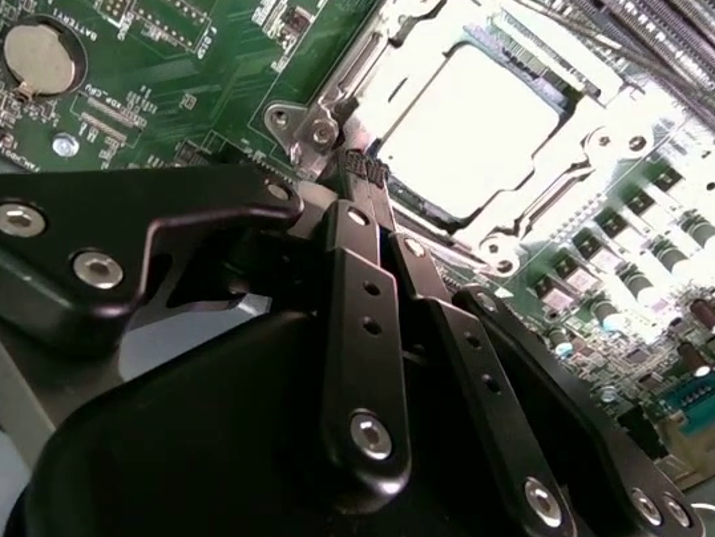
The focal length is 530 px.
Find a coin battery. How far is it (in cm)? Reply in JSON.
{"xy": [43, 59], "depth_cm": 14.7}
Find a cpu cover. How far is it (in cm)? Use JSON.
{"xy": [586, 158], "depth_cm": 16.0}
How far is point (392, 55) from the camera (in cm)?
14.2
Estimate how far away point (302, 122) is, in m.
0.157
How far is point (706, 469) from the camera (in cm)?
20.3
